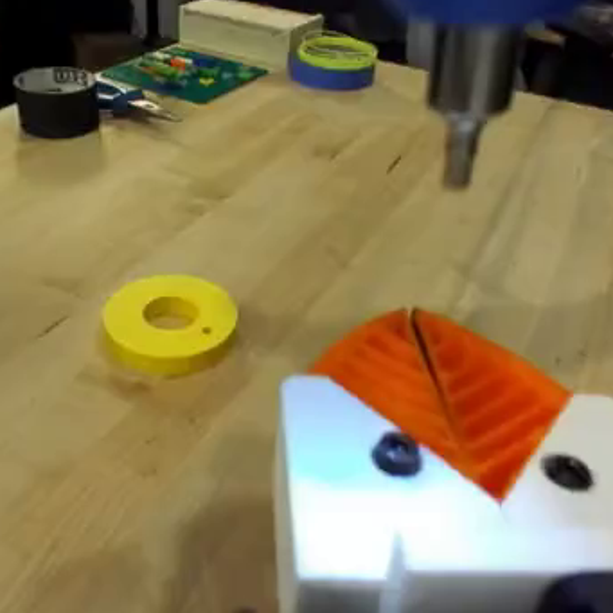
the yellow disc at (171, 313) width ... 8.3 centimetres
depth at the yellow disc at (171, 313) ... 45.0 centimetres
